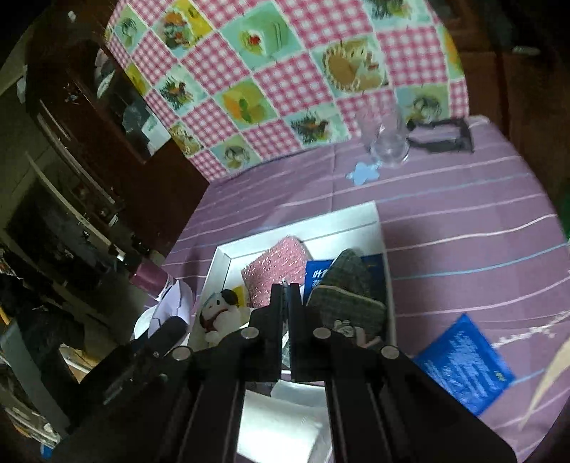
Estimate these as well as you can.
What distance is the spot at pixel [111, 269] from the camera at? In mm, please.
Estimated at 2783 millimetres.
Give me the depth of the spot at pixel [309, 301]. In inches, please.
I'd say 7.6 inches.
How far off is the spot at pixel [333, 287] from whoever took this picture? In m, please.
Roughly 0.190 metres from the viewpoint.
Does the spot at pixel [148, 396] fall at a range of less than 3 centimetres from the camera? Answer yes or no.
No
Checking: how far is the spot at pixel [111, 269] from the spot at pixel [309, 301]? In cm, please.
About 388.9 centimetres apart.
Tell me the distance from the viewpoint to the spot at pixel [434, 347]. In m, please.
About 0.146 metres.
